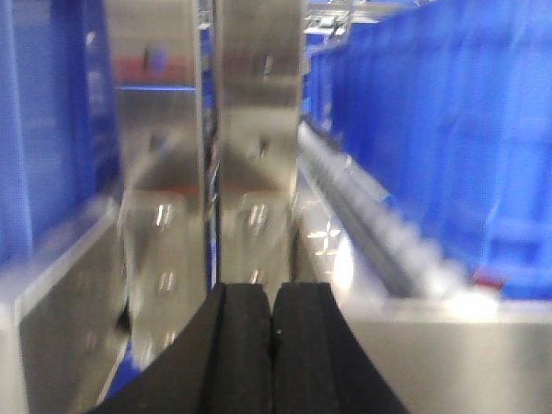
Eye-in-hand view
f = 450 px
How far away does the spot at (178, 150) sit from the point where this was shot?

The spot at (178, 150) sits about 10.3 inches away.

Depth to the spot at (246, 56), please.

Looks like 9.7 inches.

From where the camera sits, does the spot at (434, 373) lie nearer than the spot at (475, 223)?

Yes

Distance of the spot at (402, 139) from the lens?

I'd say 13.6 inches.

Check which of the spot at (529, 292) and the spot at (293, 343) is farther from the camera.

The spot at (529, 292), by depth.

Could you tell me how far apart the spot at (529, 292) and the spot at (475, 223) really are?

roughly 2.7 inches

